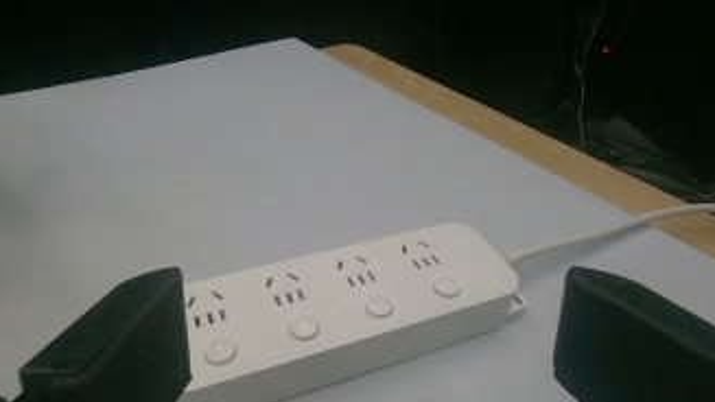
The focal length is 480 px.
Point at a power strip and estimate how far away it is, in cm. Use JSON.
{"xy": [313, 320], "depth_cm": 23.9}
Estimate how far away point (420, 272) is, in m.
0.270
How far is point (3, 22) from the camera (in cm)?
47.4
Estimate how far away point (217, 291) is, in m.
0.252
